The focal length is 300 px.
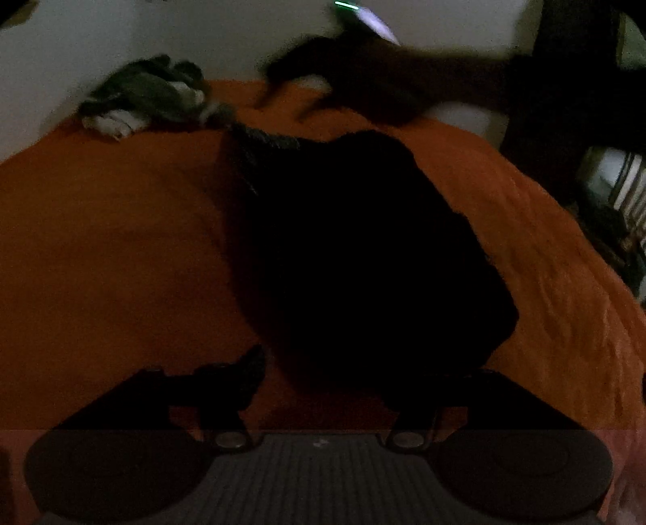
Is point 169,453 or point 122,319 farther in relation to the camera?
point 122,319

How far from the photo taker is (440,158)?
68.6 cm

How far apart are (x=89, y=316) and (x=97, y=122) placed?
1.660 ft

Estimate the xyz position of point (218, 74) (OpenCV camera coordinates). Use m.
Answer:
(-0.392, -0.811, 0.929)

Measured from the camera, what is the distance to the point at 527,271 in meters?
0.392

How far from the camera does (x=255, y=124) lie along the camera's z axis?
0.579 metres

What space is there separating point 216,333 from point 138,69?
734 mm

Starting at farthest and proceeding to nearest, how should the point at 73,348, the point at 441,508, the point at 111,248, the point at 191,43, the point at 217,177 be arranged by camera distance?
1. the point at 191,43
2. the point at 217,177
3. the point at 111,248
4. the point at 73,348
5. the point at 441,508

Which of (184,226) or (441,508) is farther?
(184,226)

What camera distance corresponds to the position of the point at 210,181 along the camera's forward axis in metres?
0.377

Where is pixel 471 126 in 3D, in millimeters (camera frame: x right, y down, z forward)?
(805, -810, 1277)

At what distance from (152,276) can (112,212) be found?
128 mm

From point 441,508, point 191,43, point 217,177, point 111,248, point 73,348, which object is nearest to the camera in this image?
point 441,508

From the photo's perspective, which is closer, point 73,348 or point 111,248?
point 73,348

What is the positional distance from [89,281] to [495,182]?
861mm

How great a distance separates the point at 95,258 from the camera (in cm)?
23.5

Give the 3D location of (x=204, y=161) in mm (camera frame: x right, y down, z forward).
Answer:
(-177, -186, 418)

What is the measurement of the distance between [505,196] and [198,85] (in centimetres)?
89.4

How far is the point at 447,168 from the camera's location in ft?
2.101

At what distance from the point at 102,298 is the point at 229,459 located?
0.743ft

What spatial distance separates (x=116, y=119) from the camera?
0.443 m

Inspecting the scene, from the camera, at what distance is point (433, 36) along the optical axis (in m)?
0.932

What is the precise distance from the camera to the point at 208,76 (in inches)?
36.32
